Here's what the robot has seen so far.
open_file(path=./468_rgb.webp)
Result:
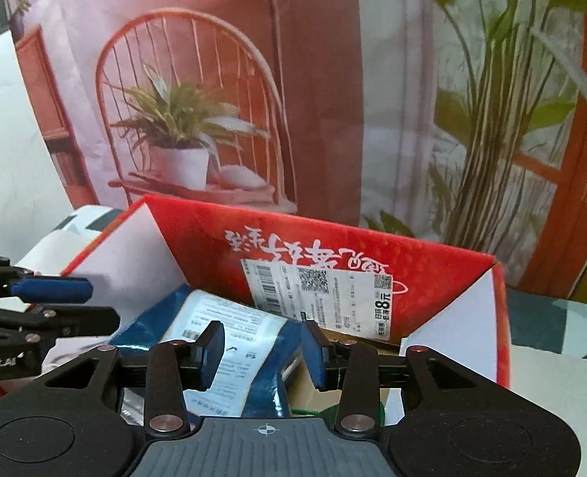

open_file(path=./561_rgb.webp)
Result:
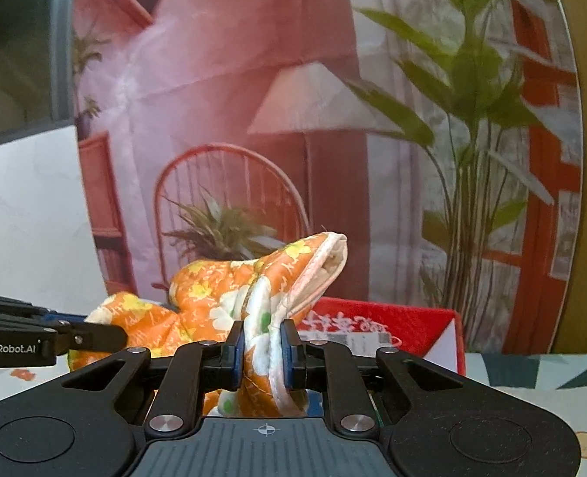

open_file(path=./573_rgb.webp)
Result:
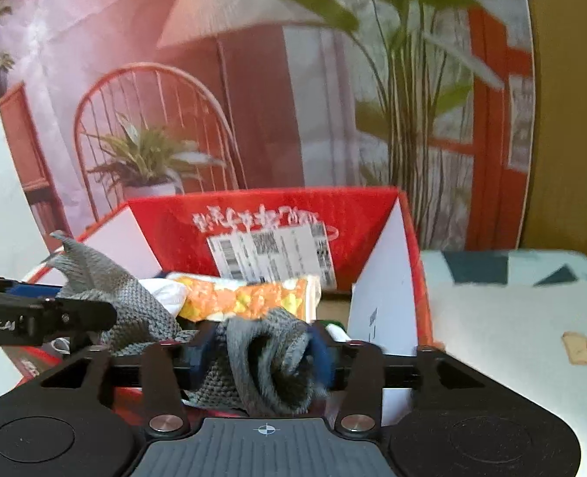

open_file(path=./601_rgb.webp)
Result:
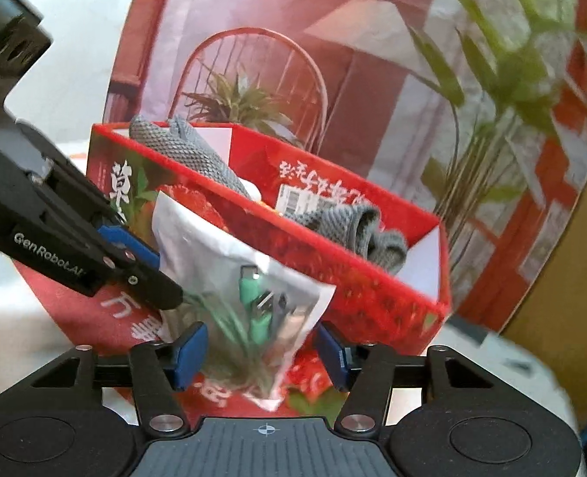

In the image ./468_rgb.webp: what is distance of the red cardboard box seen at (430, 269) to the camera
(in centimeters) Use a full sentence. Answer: Measured from the camera, the red cardboard box seen at (430, 269) is 22.7 cm away.
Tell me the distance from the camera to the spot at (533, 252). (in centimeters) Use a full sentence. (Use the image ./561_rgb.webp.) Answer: The spot at (533, 252) is at a depth of 46.6 cm.
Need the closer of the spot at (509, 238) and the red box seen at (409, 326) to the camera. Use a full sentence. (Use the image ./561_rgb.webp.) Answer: Of the red box seen at (409, 326) and the spot at (509, 238), the one nearer the lens is the red box seen at (409, 326).
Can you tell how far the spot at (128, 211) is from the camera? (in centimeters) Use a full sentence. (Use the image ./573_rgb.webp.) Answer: In camera coordinates, the spot at (128, 211) has a depth of 36.8 cm.
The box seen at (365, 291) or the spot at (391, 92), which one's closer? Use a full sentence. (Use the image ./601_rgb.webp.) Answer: Comparing the spot at (391, 92) with the box seen at (365, 291), the nearer to the camera is the box seen at (365, 291).
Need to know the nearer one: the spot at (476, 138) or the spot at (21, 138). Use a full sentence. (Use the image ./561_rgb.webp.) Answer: Between the spot at (476, 138) and the spot at (21, 138), the one that comes first in depth is the spot at (476, 138).
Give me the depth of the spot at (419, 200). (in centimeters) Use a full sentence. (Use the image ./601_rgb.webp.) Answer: The distance between the lens and the spot at (419, 200) is 60.3 cm.
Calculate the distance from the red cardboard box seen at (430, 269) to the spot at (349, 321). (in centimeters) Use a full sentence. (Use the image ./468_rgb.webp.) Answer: Measured in 3D, the distance from the red cardboard box seen at (430, 269) to the spot at (349, 321) is 9.9 cm.
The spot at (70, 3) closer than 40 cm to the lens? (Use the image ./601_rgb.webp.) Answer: No
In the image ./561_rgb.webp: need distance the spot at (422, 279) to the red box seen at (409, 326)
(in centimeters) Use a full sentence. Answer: The segment joining the spot at (422, 279) and the red box seen at (409, 326) has a length of 25.2 cm.
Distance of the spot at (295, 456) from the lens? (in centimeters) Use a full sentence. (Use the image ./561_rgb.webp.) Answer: The estimated depth of the spot at (295, 456) from the camera is 4.7 cm.
